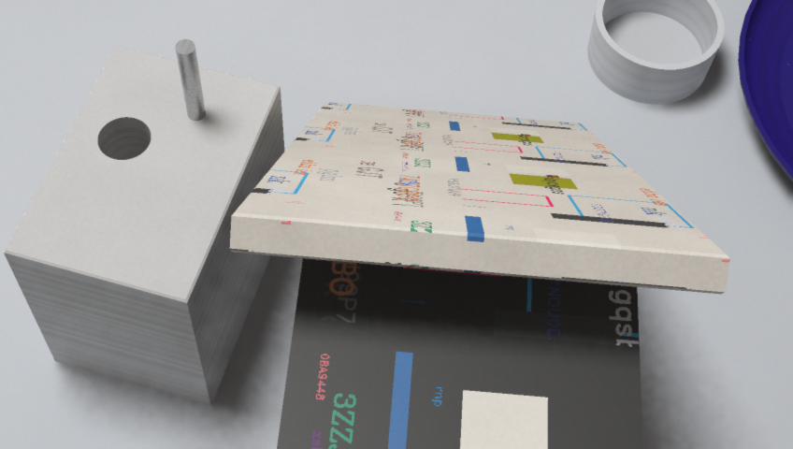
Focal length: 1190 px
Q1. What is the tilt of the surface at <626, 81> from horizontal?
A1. 88°

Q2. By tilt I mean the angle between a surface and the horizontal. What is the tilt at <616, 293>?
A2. 0°

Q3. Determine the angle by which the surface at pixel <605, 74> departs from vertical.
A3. 2°

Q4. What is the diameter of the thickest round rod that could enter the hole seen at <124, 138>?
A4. 0.5 inches

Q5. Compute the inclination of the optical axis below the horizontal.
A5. 58°

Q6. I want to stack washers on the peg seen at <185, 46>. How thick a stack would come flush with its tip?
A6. 1.0 inches

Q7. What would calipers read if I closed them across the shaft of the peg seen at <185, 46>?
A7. 0.2 inches

